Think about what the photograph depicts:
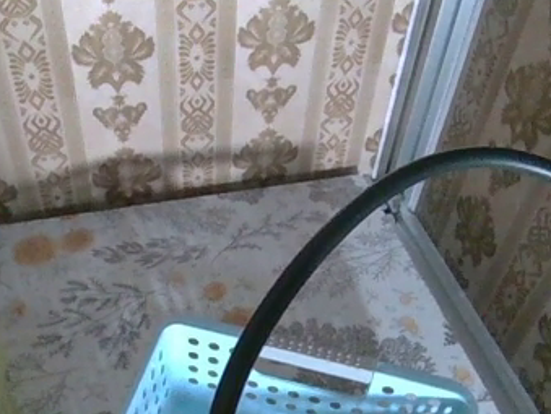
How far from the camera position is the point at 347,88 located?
0.621 metres

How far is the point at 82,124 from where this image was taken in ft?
1.832

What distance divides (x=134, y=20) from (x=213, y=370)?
0.284m

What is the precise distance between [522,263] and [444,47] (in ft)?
0.644

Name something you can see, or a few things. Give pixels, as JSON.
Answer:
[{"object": "black cable", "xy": [325, 239]}]

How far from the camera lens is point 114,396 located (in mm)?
466

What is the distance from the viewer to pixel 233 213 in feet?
2.040

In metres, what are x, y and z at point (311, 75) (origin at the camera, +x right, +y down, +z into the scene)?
(0.031, -0.121, 0.599)

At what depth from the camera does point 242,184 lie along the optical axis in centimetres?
66.4

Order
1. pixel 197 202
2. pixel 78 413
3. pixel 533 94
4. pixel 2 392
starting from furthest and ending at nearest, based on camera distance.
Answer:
pixel 197 202
pixel 533 94
pixel 78 413
pixel 2 392

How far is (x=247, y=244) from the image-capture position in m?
0.592

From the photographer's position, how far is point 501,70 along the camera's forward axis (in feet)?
1.767

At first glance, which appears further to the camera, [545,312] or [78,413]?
[545,312]

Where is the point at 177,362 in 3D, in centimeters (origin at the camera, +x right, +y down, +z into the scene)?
(-6.9, 11.1, 44.1)

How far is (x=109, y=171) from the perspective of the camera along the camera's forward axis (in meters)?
0.601

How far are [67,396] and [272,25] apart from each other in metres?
0.349

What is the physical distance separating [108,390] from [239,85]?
291mm

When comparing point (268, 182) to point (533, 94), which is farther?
point (268, 182)
